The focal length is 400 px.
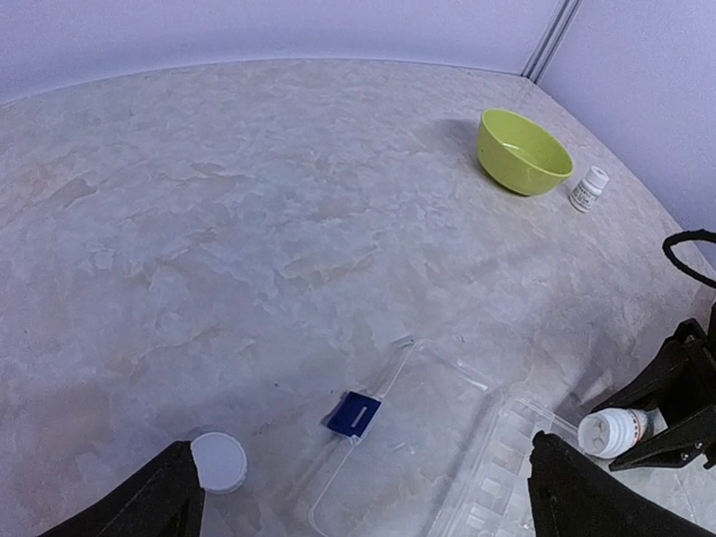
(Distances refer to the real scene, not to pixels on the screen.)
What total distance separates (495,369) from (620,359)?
14.1cm

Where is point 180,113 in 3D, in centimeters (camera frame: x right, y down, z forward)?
(-17.1, -14.9, 33.2)

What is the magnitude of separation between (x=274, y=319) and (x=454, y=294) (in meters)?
0.129

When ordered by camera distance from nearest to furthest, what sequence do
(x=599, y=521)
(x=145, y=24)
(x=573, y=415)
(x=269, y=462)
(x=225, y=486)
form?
(x=599, y=521)
(x=225, y=486)
(x=269, y=462)
(x=573, y=415)
(x=145, y=24)

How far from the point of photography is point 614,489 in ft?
0.198

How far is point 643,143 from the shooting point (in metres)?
0.593

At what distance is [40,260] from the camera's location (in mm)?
204

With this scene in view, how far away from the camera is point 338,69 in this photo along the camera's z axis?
46.5 centimetres

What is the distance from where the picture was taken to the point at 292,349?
22.2 centimetres

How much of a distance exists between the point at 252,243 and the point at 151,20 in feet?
1.080

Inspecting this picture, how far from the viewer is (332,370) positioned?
220 millimetres

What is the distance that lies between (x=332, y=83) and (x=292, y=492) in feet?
1.392

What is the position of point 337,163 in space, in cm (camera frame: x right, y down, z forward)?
(-1.9, -9.2, 33.7)

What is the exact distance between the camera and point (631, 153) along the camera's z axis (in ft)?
2.043

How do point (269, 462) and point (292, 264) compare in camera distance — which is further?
point (292, 264)

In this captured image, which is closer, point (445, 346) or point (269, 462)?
point (269, 462)

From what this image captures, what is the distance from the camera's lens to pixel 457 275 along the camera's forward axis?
29.1 cm

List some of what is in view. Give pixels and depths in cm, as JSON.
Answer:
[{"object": "cap", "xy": [219, 460], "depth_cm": 16.2}]
